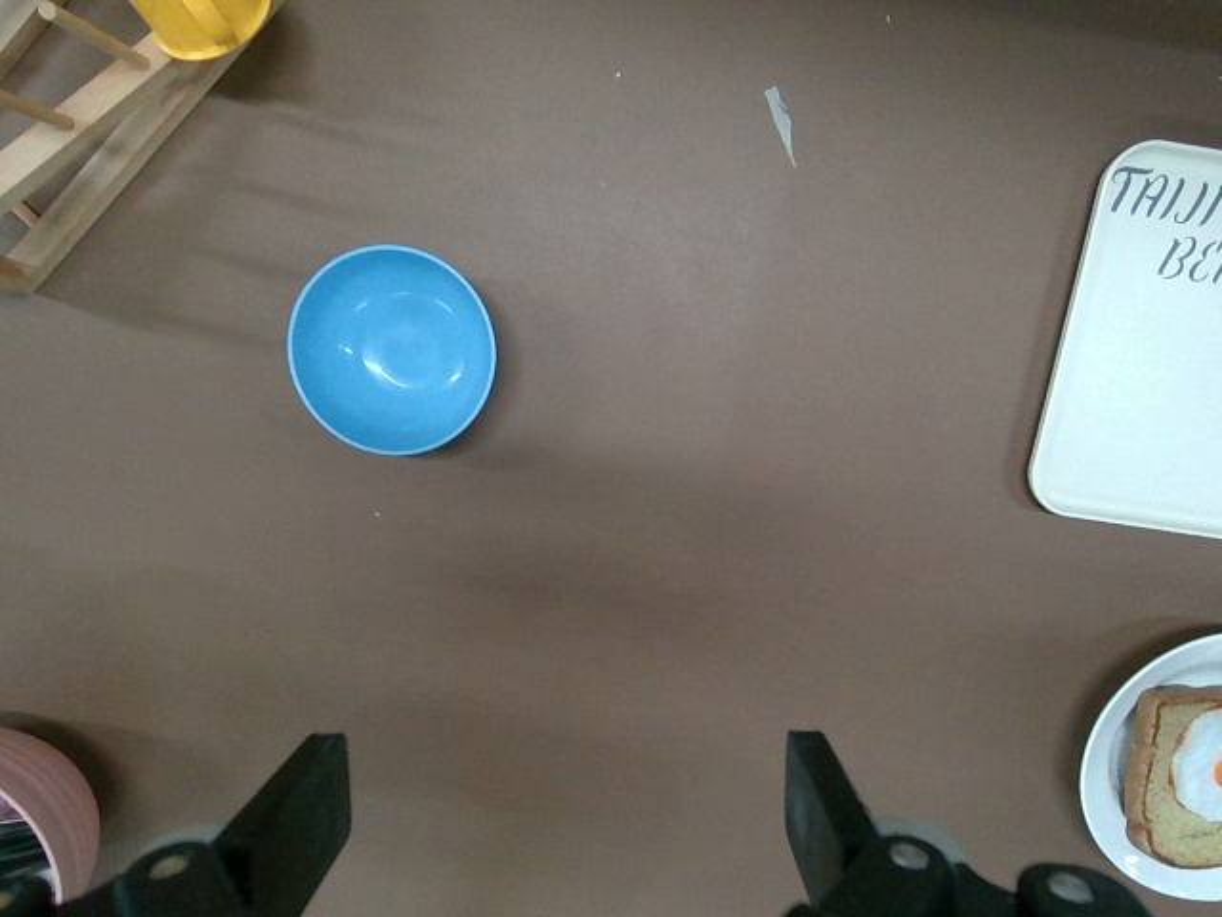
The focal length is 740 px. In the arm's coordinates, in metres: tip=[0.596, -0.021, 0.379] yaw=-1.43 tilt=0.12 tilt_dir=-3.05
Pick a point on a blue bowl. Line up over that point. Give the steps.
Blue bowl: pixel (392, 342)
Going straight down, the gripper lands at: (606, 444)
Error right in the image ≈ -0.147 m
Error up in the image ≈ 0.076 m
Image right, in the arm's axes = (cos(yaw), sin(yaw)) = (cos(-1.43), sin(-1.43)) = (0.140, -0.990)
Image up, in the arm's axes = (-sin(yaw), cos(yaw)) = (0.990, 0.140)
Move = error right × image right + error up × image up = -0.147 × (0.140, -0.990) + 0.076 × (0.990, 0.140) = (0.055, 0.156) m
Goal = tip + move = (0.596, -0.021) + (0.055, 0.156) = (0.651, 0.135) m
Length of the move = √(0.055² + 0.156²) = 0.165 m
Lined up before moving (within 0.02 m)? 0.165 ≥ 0.02, so no
